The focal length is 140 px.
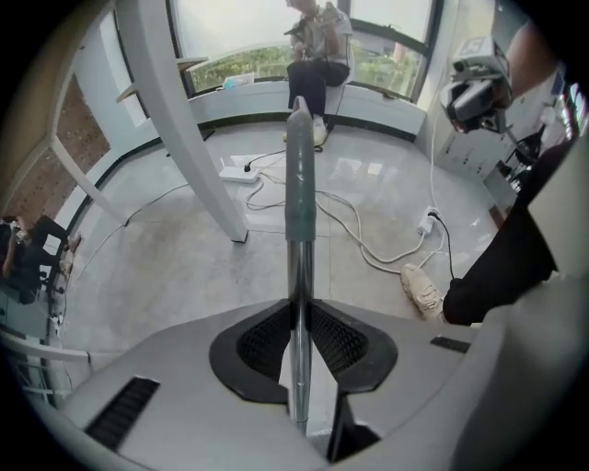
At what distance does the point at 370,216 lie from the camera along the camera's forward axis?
21.34 inches

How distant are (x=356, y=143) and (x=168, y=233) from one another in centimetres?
130.6

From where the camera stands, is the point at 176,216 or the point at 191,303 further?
the point at 176,216

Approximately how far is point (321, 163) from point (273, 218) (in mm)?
455

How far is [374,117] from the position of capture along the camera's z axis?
968 millimetres

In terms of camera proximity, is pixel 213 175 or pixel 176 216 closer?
pixel 213 175

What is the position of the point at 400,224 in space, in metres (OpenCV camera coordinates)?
(0.454, -0.045, 0.524)

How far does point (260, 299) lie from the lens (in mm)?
392

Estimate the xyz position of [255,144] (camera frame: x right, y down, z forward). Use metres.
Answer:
(-0.289, -0.638, 0.861)

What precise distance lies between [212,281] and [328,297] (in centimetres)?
37.8

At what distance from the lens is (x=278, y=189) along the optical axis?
618 mm

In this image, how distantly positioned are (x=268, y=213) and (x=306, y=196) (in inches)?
18.42

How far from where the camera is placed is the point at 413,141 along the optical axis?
105.4 centimetres

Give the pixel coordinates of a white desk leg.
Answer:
(190, 120)

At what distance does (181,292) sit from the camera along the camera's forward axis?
1.271 ft

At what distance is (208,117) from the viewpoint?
1.046 metres

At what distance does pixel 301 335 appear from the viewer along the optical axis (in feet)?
0.319

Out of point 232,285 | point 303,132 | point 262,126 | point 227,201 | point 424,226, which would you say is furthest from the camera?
point 262,126
